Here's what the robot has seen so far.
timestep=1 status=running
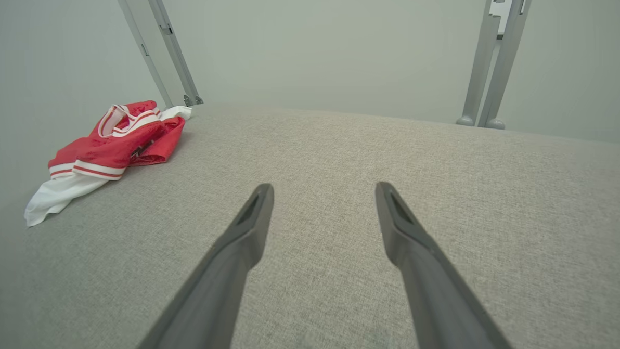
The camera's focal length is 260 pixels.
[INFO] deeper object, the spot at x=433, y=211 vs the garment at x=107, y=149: the garment at x=107, y=149
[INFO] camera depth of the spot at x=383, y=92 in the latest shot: 27.4 in
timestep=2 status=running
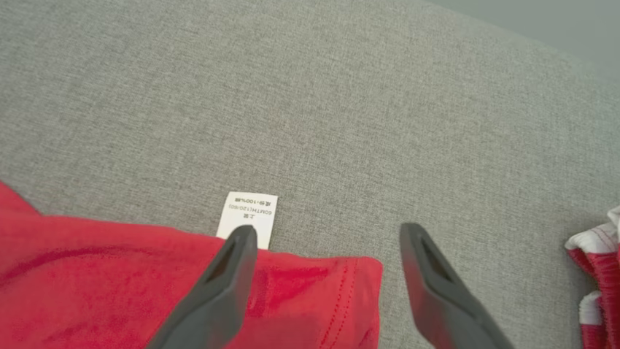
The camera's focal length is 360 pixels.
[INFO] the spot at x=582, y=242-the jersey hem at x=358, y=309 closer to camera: the jersey hem at x=358, y=309
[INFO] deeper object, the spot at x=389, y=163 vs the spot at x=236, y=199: the spot at x=389, y=163
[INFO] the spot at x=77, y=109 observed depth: 7.5 in
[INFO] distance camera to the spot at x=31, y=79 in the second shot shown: 7.6 in
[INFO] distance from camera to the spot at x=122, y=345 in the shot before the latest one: 7.4 in
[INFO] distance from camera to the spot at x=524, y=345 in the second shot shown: 7.3 in
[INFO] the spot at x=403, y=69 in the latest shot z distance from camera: 9.8 in
